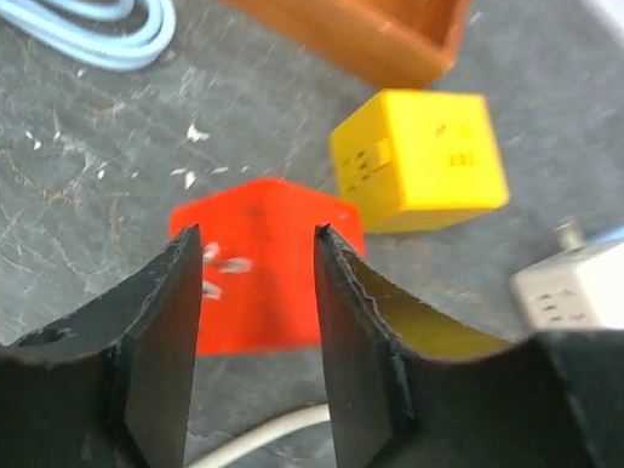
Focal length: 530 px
If the frame were rotated by two half-turns, where would the white plug at (600,286) sit relative to the red plastic cube socket at (257,220), right or left? right
Would panning the wrist camera slightly right bring the white plug at (600,286) nearer the image centre? yes
